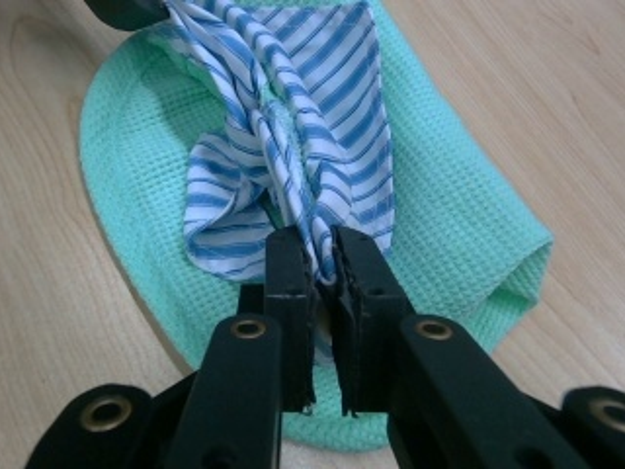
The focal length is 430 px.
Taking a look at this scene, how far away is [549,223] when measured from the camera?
189 millimetres

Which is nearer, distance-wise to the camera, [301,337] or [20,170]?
[301,337]

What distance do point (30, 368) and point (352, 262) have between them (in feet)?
0.299

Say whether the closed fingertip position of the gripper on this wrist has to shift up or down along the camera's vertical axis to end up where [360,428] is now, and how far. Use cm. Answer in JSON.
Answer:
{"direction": "down", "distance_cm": 3.9}

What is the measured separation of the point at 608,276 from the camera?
0.186 meters

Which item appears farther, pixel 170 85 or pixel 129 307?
pixel 170 85

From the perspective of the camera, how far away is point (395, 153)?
0.449 feet

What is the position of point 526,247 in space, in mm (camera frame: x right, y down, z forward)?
(66, 4, 136)

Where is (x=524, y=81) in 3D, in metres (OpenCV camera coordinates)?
(0.109, -0.080, 0.228)

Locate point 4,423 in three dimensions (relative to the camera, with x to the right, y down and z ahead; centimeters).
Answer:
(-7.8, 4.8, 10.0)

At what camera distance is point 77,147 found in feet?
0.447

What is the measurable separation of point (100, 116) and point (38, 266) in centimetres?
5.6

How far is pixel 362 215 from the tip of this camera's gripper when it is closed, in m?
0.022

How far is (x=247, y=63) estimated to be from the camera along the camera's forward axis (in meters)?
0.109

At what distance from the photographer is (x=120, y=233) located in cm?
12.7

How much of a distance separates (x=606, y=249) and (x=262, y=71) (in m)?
0.169

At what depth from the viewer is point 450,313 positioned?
126 millimetres

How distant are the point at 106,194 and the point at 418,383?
0.365 feet

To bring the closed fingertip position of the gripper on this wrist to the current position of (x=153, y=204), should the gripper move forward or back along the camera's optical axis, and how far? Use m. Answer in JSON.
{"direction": "forward", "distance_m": 0.022}

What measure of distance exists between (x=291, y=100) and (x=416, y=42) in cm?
13.7

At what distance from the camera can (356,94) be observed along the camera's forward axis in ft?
0.422

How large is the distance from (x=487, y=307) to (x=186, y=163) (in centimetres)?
11.7

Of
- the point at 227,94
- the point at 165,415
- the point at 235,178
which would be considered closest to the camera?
the point at 165,415

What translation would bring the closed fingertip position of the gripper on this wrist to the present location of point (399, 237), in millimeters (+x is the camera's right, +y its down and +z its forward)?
(26, -8, 19)

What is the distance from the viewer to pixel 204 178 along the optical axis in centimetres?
13.2

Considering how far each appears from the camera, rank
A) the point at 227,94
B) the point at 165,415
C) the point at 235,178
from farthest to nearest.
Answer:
the point at 235,178 > the point at 227,94 > the point at 165,415
